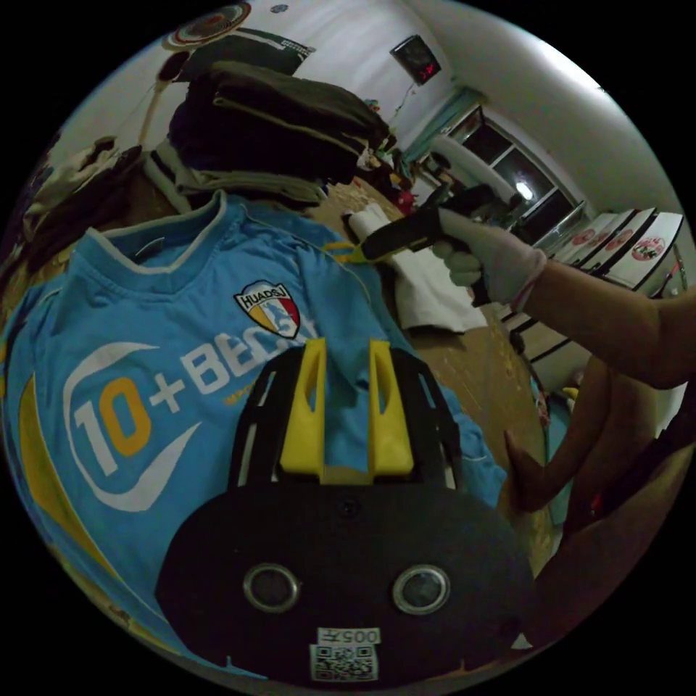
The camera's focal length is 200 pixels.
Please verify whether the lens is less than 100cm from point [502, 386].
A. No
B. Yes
B
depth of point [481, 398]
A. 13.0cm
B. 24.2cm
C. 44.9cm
C
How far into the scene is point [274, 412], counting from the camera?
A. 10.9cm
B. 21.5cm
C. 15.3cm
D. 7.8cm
D
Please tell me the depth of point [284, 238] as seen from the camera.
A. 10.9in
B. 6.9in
A
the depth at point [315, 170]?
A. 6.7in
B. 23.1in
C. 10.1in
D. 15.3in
C
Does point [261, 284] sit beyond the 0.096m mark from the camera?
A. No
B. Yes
B
